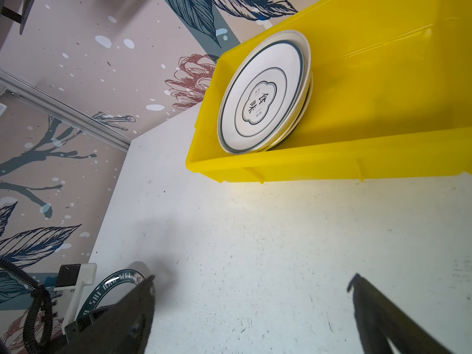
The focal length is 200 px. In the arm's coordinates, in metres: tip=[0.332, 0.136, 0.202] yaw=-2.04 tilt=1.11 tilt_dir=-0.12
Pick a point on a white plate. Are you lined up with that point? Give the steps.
White plate: at (266, 91)
Spot straight below the gripper: (344, 293)
Offset right in the picture ≈ -0.045 m
Offset up in the picture ≈ 0.272 m
Picture right, in the arm's axes = (cos(yaw), sin(yaw)) = (cos(-2.04), sin(-2.04)) = (-0.452, -0.892)
Picture up, in the arm's axes = (-sin(yaw), cos(yaw)) = (0.892, -0.452)
Move = offset right × picture right + offset up × picture up = -0.045 × (-0.452, -0.892) + 0.272 × (0.892, -0.452) = (0.263, -0.083) m
Target = tip + move = (0.332, 0.136) + (0.263, -0.083) = (0.595, 0.053) m
Length of the move = √(0.263² + (-0.083)²) = 0.276 m
Lined up (within 0.02 m)? 0.276 ≥ 0.02, so no
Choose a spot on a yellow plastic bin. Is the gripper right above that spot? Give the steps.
Yellow plastic bin: at (417, 106)
Spot straight below the gripper: (344, 293)
Offset right in the picture ≈ 0.135 m
Offset up in the picture ≈ 0.194 m
Picture right, in the arm's axes = (cos(yaw), sin(yaw)) = (cos(-2.04), sin(-2.04)) = (-0.452, -0.892)
Picture up, in the arm's axes = (-sin(yaw), cos(yaw)) = (0.892, -0.452)
Move = offset right × picture right + offset up × picture up = 0.135 × (-0.452, -0.892) + 0.194 × (0.892, -0.452) = (0.112, -0.208) m
Target = tip + move = (0.332, 0.136) + (0.112, -0.208) = (0.444, -0.072) m
Length of the move = √(0.112² + (-0.208)²) = 0.236 m
Lined up (within 0.02 m)? 0.236 ≥ 0.02, so no
